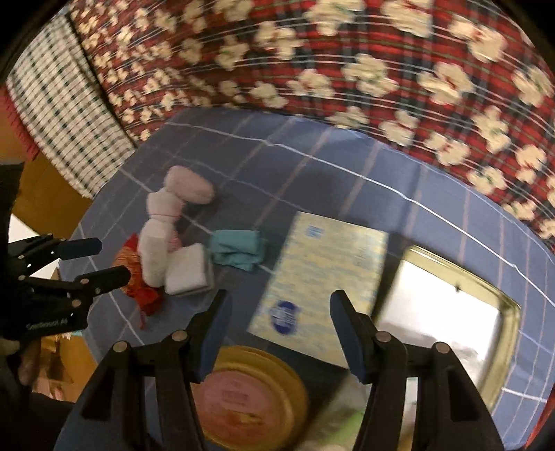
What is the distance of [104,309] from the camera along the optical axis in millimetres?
248

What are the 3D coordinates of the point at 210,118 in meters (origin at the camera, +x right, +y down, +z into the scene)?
(-0.165, -0.284, 0.429)

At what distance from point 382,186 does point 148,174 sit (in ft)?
1.438

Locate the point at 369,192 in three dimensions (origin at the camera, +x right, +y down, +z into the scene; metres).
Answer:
(0.124, -0.064, 0.272)

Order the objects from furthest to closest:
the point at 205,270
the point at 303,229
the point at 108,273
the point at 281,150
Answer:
the point at 281,150 > the point at 205,270 > the point at 303,229 > the point at 108,273

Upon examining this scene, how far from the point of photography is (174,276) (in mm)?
227

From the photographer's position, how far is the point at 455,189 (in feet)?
0.831

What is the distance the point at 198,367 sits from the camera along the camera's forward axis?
0.062m

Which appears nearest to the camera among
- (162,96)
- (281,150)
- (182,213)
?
(182,213)

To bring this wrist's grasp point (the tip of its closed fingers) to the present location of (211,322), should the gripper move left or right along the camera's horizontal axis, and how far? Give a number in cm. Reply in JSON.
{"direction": "left", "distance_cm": 3.1}

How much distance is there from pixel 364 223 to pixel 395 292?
96 mm

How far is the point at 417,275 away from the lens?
20.0 cm

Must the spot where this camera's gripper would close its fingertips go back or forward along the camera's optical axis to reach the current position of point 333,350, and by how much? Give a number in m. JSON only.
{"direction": "forward", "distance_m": 0.019}

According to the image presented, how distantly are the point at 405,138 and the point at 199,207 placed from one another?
352 millimetres

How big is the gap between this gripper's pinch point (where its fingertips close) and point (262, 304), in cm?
5.4

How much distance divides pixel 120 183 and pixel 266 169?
0.357 meters

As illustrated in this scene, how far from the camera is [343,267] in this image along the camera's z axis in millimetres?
176

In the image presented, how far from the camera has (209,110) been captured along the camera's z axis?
1.489 ft

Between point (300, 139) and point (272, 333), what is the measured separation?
307 millimetres

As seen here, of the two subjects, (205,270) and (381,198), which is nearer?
(205,270)

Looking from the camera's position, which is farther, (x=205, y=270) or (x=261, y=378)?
(x=205, y=270)

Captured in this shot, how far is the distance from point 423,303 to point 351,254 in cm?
11.0

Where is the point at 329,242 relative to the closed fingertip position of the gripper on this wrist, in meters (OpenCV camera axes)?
(0.043, -0.033, 0.060)

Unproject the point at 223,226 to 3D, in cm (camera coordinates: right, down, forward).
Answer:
(-7.6, -1.7, 28.1)

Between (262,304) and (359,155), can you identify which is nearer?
(262,304)

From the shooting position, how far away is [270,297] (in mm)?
178

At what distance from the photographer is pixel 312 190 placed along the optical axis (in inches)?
11.28
